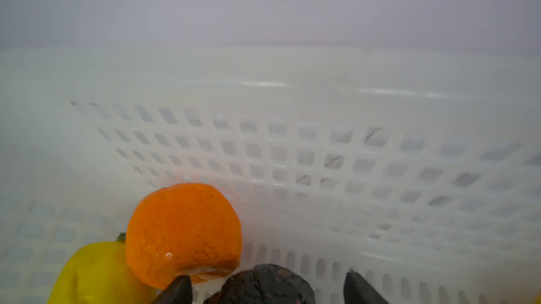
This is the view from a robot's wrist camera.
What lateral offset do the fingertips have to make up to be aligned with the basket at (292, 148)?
Right 1.1cm

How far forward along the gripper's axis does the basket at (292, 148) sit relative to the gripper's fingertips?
About 0.8cm

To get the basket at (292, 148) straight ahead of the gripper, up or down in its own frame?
Up

